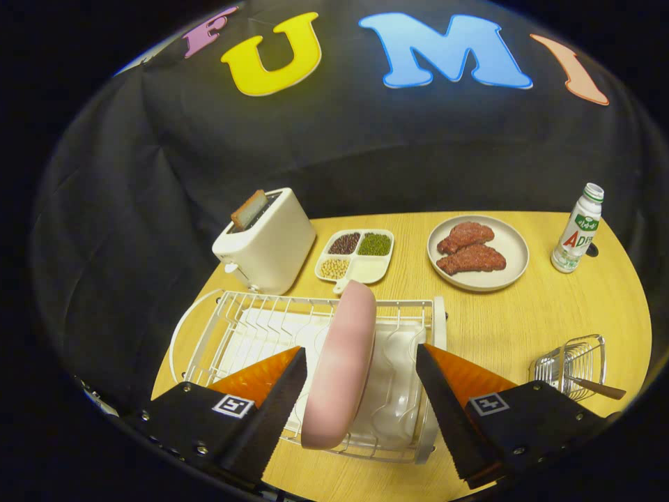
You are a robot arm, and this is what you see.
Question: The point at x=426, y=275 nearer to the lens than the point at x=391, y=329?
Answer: No

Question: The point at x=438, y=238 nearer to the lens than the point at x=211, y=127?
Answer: Yes

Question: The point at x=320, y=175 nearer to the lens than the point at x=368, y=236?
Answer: No

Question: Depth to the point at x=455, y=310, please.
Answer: 309 millimeters

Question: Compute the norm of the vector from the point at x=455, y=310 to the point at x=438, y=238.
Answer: 186 millimeters

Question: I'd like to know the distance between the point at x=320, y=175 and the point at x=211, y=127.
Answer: 427 millimeters

